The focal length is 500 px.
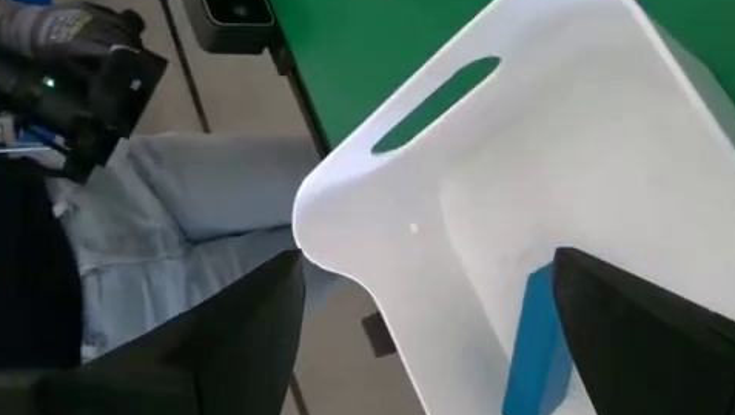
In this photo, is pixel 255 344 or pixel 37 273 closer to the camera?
pixel 255 344

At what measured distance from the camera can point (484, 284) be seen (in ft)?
0.722

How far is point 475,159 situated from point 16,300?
16.84 inches

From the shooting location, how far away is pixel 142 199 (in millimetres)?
557

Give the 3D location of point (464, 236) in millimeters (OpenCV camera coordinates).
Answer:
(44, 13, 226)

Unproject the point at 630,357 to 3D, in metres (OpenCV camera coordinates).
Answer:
(0.041, 0.023, 0.078)

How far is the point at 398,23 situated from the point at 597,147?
0.404 feet

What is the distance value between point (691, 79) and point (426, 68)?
0.064 metres

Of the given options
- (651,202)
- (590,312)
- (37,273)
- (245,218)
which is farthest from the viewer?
(245,218)

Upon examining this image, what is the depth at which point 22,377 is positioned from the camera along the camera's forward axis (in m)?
0.037

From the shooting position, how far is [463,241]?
8.92 inches

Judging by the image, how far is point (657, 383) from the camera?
0.071 meters

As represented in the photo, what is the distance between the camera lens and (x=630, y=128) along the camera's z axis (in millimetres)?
170

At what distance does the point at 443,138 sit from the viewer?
195 millimetres

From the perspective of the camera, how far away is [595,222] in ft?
0.592

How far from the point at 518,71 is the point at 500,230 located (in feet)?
0.227

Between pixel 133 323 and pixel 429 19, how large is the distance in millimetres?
436

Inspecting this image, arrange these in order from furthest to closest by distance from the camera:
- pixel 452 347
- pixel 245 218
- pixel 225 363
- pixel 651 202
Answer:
1. pixel 245 218
2. pixel 452 347
3. pixel 651 202
4. pixel 225 363

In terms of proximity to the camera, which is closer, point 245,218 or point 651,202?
point 651,202

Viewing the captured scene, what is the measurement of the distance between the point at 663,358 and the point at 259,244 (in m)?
0.600

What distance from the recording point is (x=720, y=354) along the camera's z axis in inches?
2.40

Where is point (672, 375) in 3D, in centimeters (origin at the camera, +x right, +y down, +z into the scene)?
(4.2, 2.3, 6.8)

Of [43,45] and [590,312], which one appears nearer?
[590,312]
